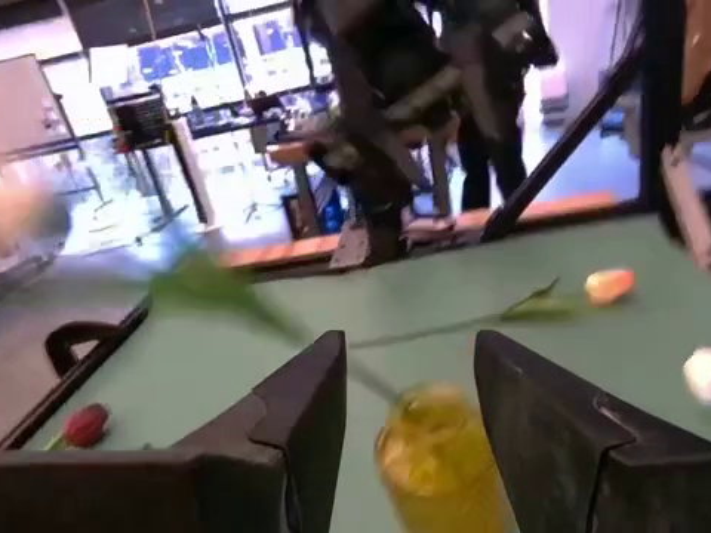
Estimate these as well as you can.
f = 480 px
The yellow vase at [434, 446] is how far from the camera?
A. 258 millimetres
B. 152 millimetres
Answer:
A
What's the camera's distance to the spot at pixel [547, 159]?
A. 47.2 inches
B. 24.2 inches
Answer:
B
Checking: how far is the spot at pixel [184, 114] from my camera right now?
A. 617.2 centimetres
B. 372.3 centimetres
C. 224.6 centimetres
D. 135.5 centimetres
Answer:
B
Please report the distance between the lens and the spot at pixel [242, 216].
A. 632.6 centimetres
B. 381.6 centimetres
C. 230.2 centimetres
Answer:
B
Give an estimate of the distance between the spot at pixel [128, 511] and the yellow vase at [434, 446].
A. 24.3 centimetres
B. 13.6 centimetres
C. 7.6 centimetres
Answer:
A
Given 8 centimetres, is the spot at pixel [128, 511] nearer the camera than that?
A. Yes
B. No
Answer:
A
